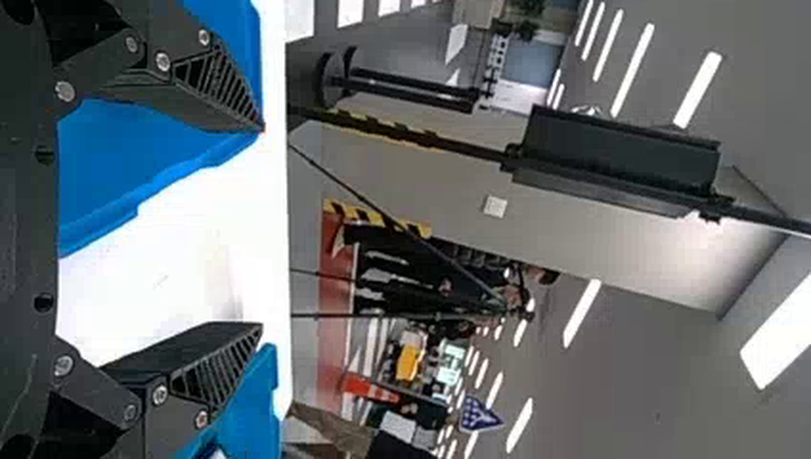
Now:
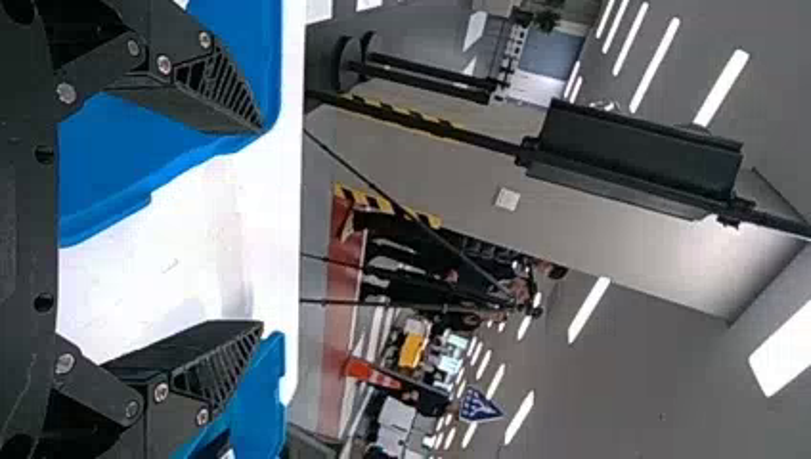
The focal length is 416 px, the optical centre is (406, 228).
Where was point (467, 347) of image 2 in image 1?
[464, 356]
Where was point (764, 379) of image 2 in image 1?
[756, 374]
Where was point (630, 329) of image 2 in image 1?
[624, 330]
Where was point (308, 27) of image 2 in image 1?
[289, 45]
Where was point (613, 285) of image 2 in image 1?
[604, 287]
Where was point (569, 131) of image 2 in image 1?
[551, 136]
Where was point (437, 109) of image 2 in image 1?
[422, 121]
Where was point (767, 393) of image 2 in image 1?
[760, 387]
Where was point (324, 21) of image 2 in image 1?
[305, 39]
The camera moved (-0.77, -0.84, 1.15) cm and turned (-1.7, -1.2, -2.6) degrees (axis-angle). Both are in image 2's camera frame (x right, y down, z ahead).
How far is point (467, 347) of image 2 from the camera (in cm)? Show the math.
In image 1: (464, 356)
Lens distortion: small
Without the rotation = (464, 356) rotated by (1.7, 1.2, 2.6) degrees = (467, 346)
Disparity in y = 346 - 347 = -1 px, too small to triangulate
Depth by eye ≈ 894.1 cm
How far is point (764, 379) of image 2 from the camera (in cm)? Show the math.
In image 1: (756, 374)
Lens distortion: small
Without the rotation = (756, 374) rotated by (1.7, 1.2, 2.6) degrees = (761, 379)
Disparity in x = 761 - 764 = -3 px, too small to triangulate
Depth by eye ≈ 212.8 cm
